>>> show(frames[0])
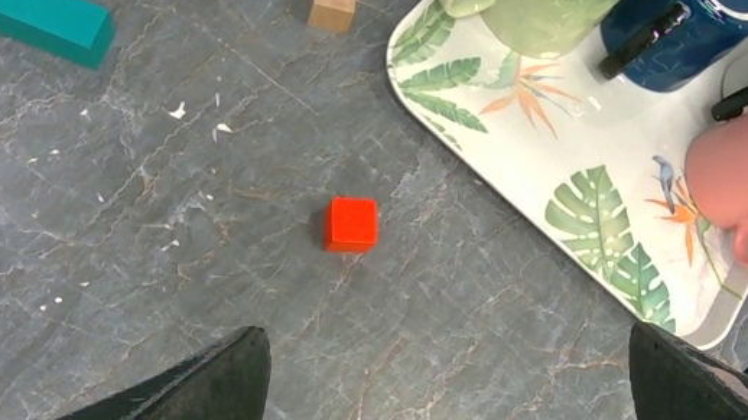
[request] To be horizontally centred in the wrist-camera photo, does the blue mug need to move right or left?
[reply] left
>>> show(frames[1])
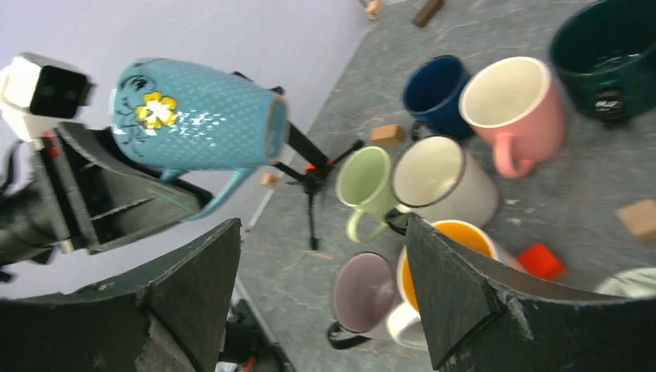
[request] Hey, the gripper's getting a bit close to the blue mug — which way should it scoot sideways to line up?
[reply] left
